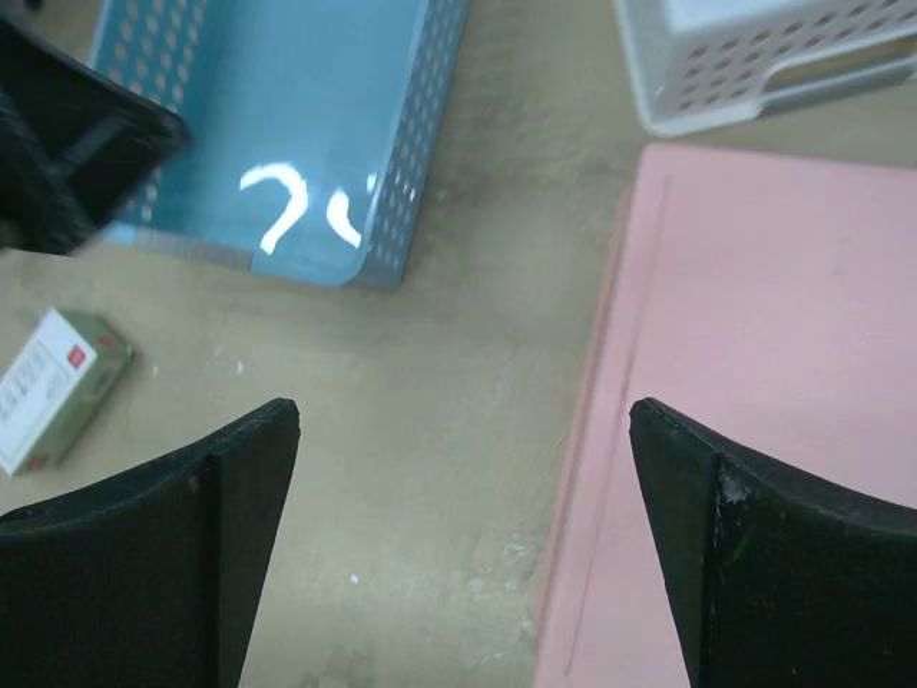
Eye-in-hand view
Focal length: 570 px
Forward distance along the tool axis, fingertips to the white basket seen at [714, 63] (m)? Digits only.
0.214
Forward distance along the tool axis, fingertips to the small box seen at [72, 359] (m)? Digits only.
0.157
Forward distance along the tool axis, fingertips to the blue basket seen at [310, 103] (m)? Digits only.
0.307
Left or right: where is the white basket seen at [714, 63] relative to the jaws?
right
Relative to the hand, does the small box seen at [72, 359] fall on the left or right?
left
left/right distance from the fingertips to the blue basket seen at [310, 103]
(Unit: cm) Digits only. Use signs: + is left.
11.1
